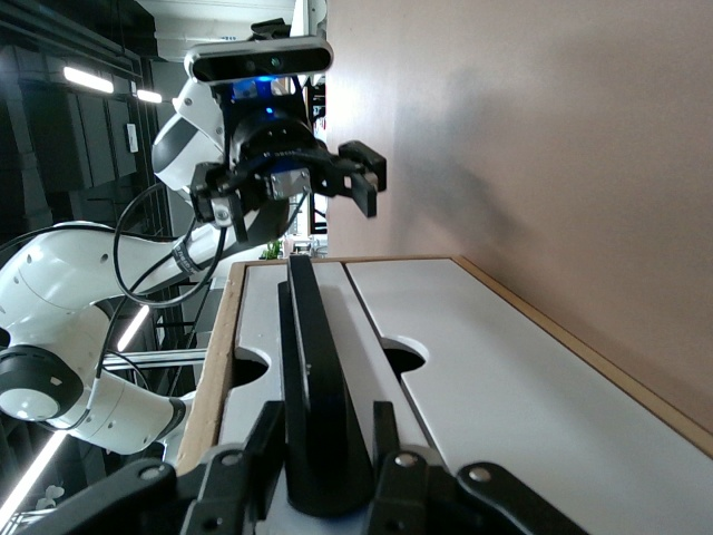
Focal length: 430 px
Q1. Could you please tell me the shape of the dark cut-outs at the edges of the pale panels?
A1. Rounded, like half circles

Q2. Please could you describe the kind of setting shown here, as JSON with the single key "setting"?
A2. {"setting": "indoor robotics workspace"}

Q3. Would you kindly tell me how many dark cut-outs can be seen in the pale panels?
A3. There are two dark cut-outs.

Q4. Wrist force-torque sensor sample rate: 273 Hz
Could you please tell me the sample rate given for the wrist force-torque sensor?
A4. The wrist force-torque sensor's sample rate is 273 Hz.

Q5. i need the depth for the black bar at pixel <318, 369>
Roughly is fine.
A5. approximately 15 cm

